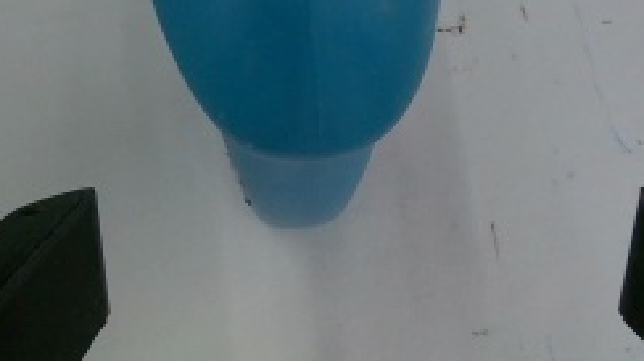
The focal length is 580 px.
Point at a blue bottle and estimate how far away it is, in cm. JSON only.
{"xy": [291, 22], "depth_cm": 9.1}
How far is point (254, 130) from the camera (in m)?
0.10
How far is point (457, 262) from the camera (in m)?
0.25
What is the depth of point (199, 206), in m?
0.25
